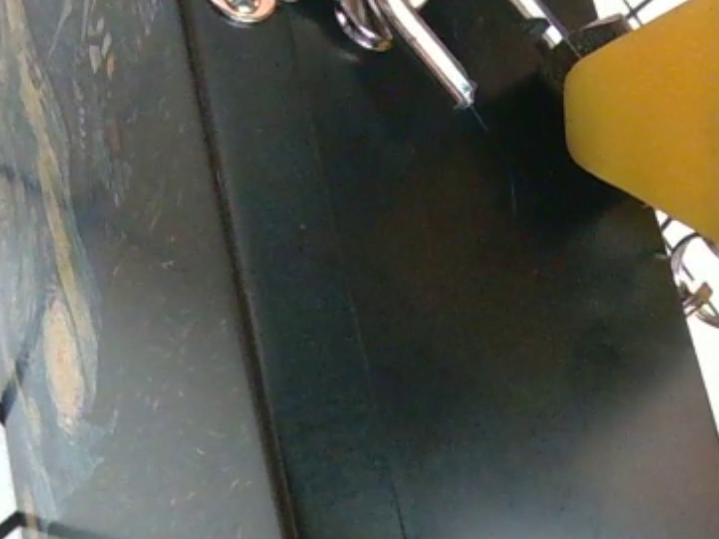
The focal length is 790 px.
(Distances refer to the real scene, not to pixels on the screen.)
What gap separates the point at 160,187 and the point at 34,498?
0.136 metres

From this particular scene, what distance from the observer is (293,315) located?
97 millimetres

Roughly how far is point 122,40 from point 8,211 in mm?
102

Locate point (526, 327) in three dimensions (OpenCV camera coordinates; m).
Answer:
(0.025, 0.009, 0.116)

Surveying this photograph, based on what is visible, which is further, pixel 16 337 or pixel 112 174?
pixel 16 337

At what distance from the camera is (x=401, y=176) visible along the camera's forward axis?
0.113 metres

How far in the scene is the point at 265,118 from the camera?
10.4cm

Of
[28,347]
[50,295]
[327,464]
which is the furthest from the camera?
[28,347]

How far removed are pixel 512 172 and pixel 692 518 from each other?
0.206 ft

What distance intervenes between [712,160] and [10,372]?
196 mm

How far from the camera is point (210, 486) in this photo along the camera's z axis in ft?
0.349

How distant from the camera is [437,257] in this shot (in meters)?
0.112

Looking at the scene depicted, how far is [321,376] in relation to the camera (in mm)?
96

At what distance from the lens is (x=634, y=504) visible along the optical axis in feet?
0.379

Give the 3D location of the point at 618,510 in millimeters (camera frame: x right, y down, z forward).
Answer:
(39, 36, 114)

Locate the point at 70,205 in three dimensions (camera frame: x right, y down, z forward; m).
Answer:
(-0.055, -0.012, 0.158)

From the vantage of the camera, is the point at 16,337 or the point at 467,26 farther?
the point at 16,337

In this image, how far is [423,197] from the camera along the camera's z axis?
4.47 inches

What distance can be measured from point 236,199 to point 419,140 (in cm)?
3.1

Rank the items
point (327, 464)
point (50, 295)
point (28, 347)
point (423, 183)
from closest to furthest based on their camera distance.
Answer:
point (327, 464)
point (423, 183)
point (50, 295)
point (28, 347)

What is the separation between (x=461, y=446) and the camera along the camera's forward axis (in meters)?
0.103

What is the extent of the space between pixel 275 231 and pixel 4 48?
127mm

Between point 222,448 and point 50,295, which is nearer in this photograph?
point 222,448
